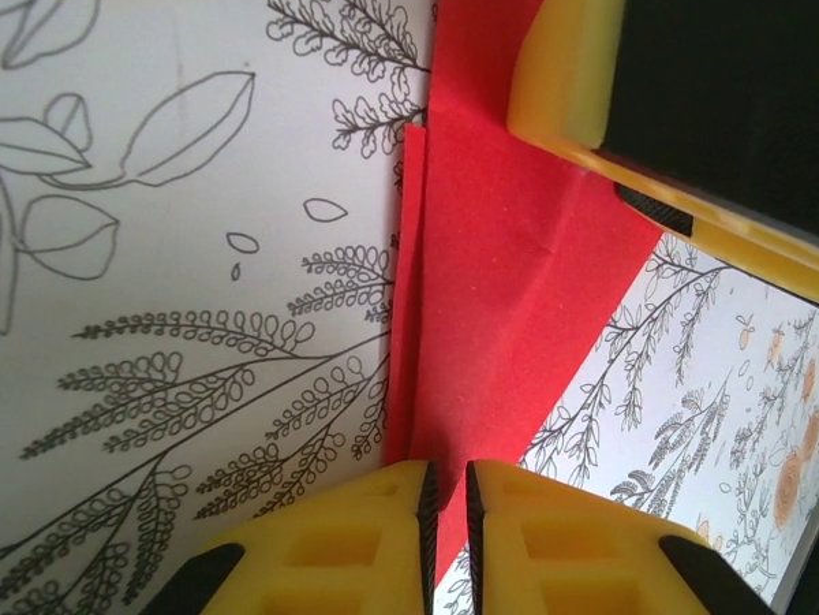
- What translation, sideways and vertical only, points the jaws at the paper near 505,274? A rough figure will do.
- Right by 1 cm, up by 3 cm
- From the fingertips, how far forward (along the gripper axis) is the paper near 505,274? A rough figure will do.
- 2 cm
